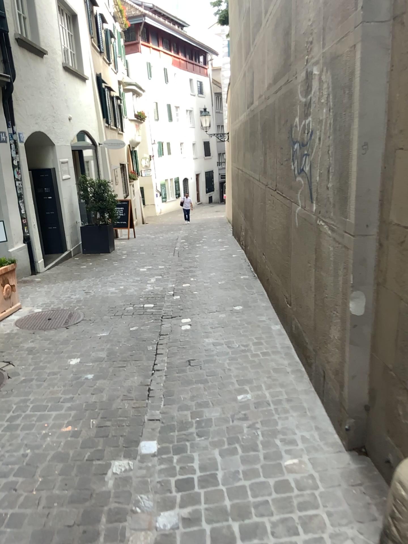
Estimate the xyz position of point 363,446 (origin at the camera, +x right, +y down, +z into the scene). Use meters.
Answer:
(0.78, 0.88, 2.20)

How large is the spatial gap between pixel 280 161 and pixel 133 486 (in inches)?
111

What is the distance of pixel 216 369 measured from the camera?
343 cm

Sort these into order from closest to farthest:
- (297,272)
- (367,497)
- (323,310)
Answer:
(367,497)
(323,310)
(297,272)

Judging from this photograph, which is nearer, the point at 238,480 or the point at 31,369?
the point at 238,480

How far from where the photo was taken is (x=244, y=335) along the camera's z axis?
4.05 m

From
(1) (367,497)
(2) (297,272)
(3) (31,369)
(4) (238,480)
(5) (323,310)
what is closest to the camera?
(1) (367,497)

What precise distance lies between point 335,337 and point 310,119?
1.35 m

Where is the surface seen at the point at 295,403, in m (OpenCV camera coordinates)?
(0.58, 0.86, 2.82)

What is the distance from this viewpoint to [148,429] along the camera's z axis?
8.90ft

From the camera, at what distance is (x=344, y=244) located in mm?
2230

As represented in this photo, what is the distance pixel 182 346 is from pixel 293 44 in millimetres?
2546

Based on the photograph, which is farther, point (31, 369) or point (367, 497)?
point (31, 369)

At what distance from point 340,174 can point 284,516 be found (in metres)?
1.58

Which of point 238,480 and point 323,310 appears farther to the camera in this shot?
point 323,310

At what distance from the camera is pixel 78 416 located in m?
2.88

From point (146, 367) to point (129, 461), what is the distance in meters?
1.17

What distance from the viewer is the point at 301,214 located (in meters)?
3.16

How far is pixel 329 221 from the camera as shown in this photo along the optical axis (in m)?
2.41

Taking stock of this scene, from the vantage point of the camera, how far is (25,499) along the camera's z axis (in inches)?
84.3

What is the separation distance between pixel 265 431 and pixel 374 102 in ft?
5.91

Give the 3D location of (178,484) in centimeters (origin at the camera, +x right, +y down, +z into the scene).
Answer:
(-12, 107, 220)

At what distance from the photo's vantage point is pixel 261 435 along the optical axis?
2527 mm
